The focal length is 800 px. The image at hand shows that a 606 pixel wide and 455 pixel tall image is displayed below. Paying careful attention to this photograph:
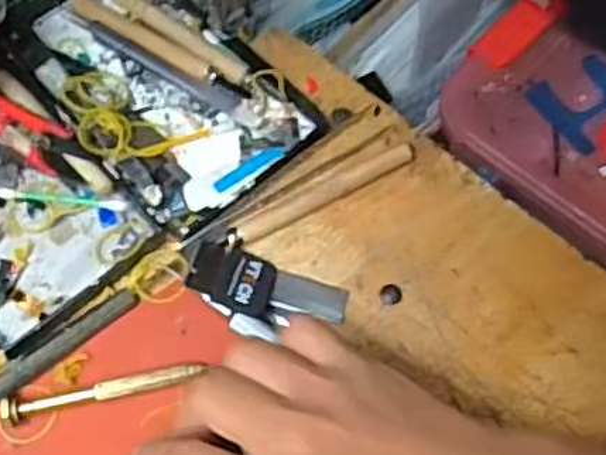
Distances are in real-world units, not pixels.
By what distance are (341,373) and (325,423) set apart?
2.5 centimetres

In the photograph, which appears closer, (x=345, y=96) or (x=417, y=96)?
(x=345, y=96)

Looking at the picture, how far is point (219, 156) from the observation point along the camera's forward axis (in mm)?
434

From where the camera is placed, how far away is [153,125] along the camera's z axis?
44.3 centimetres

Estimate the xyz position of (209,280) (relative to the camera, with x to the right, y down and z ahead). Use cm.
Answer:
(-4.4, 2.5, 38.3)

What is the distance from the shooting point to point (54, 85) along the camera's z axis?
1.436ft

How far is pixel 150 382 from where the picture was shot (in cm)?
36.8

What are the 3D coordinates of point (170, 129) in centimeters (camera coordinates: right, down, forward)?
(-7.3, -5.4, 44.1)

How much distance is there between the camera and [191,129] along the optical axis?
0.44 m

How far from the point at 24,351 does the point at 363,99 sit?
0.22 meters

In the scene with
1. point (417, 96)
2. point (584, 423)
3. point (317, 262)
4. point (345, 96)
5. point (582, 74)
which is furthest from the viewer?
point (417, 96)

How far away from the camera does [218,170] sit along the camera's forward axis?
1.413 feet

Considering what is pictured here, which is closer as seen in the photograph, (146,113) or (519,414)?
(519,414)

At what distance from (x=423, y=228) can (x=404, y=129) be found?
0.06 m

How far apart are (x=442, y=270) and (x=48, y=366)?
196 mm

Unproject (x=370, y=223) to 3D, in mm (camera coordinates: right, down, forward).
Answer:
(35, -2, 414)

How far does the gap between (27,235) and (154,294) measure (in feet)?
0.25

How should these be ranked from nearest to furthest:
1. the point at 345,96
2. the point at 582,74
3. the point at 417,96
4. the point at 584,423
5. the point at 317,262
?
the point at 584,423, the point at 317,262, the point at 345,96, the point at 582,74, the point at 417,96

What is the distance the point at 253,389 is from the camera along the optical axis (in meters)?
0.31

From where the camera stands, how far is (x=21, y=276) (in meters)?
0.40

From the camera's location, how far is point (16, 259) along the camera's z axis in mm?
406

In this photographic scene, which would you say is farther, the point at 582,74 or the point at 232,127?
the point at 582,74

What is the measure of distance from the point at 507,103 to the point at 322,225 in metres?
0.15
